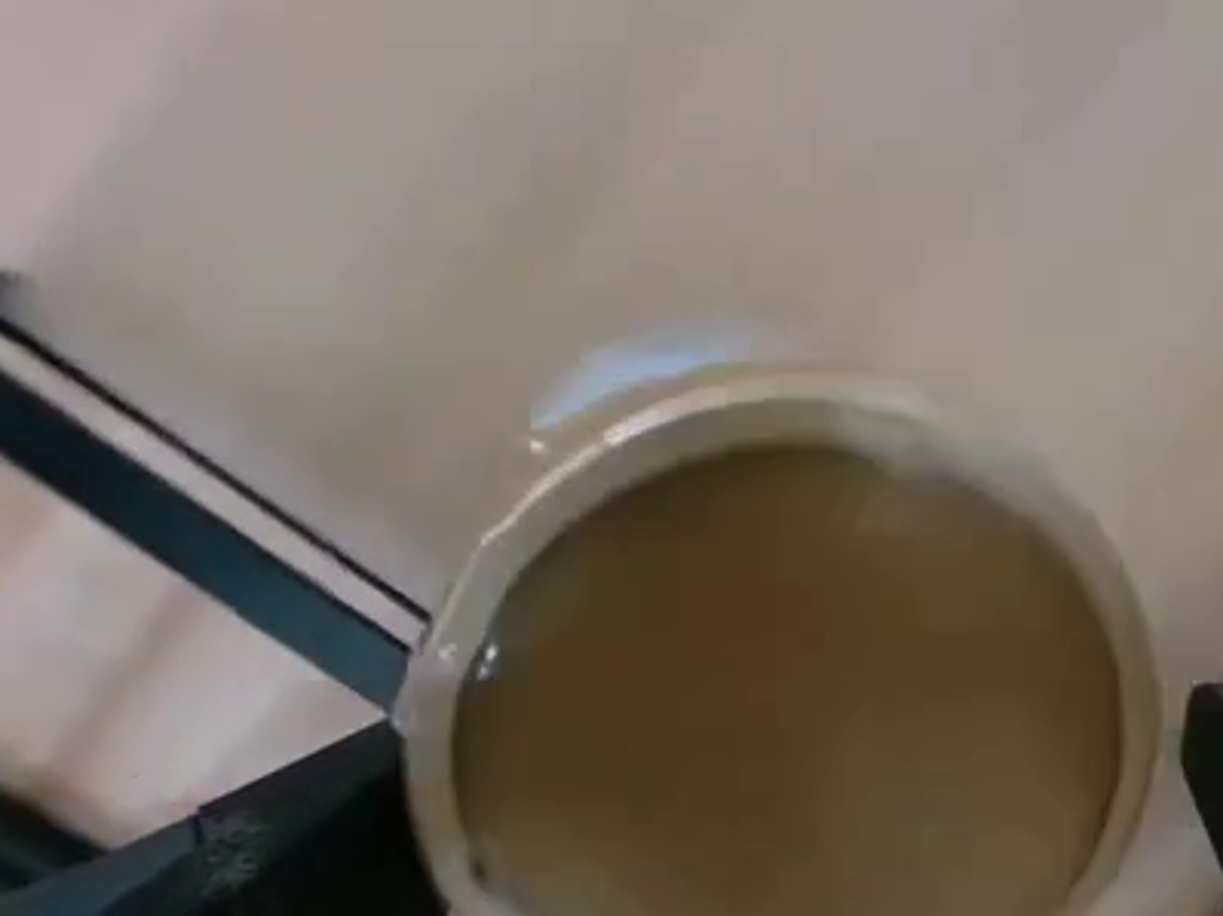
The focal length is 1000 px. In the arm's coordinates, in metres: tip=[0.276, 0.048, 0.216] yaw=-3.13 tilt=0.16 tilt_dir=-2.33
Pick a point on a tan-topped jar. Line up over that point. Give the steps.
Tan-topped jar: at (789, 724)
Going straight down, the gripper lands at: (824, 725)
Error right in the picture ≈ -0.006 m
Error up in the picture ≈ 0.007 m
Picture right, in the arm's axes = (cos(yaw), sin(yaw)) = (cos(-3.13), sin(-3.13)) = (-1.000, -0.012)
Picture up, in the arm's axes = (-sin(yaw), cos(yaw)) = (0.012, -1.000)
Move = error right × picture right + error up × picture up = -0.006 × (-1.000, -0.012) + 0.007 × (0.012, -1.000) = (0.006, -0.007) m
Target = tip + move = (0.276, 0.048) + (0.006, -0.007) = (0.282, 0.041) m
Length of the move = √(0.006² + (-0.007)²) = 0.009 m
Already lined up (within 0.02 m)? 0.009 < 0.02, so yes
